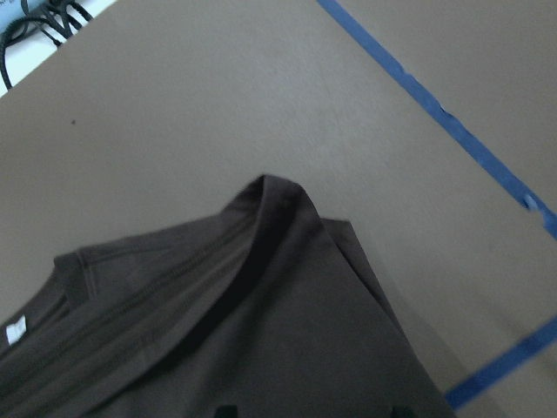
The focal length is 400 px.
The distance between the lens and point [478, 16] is 267 millimetres.
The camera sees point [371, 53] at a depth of 280 millimetres.
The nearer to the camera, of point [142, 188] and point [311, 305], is point [311, 305].
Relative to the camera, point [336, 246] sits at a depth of 253 millimetres.
